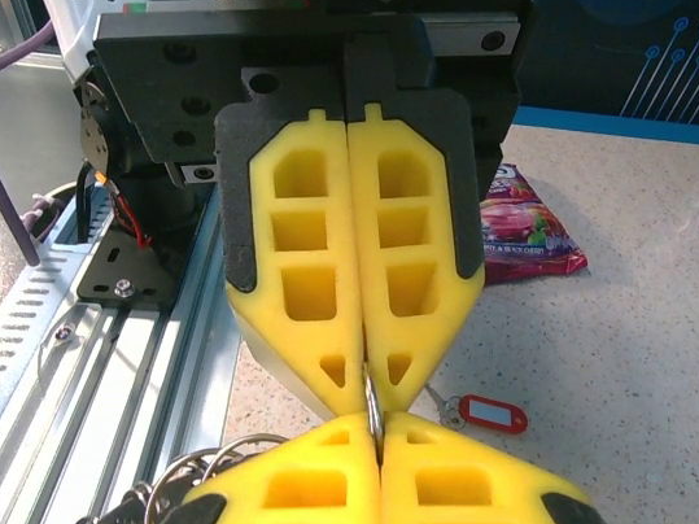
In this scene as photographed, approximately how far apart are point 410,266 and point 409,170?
2.1 centimetres

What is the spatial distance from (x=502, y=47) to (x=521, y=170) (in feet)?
1.559

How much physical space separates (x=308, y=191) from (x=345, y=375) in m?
0.039

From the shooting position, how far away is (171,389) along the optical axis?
1.130ft

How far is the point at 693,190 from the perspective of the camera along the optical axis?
583mm

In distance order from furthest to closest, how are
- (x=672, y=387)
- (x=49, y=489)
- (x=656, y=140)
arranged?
(x=656, y=140), (x=672, y=387), (x=49, y=489)

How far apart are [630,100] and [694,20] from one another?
12.1 cm

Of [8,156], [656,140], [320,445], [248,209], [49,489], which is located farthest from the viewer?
[656,140]

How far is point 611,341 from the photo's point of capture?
406mm

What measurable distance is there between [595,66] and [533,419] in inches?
21.01

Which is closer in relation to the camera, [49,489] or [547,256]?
[49,489]

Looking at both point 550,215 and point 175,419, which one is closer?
point 175,419

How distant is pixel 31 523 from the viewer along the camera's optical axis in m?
0.280

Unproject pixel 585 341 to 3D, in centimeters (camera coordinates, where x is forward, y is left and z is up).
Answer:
(40.3, -19.2, -6.5)

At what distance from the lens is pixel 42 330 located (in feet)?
1.194

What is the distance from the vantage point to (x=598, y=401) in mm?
365

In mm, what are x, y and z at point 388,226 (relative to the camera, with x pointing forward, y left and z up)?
(102, -8, 7)

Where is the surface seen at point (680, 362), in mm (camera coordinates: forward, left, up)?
(397, -268, -82)

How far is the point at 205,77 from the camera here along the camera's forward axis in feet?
0.383

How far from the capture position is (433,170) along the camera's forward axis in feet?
0.339

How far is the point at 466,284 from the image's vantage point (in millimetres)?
100

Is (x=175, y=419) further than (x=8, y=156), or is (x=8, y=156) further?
(x=8, y=156)

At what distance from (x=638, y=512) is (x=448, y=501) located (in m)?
0.316
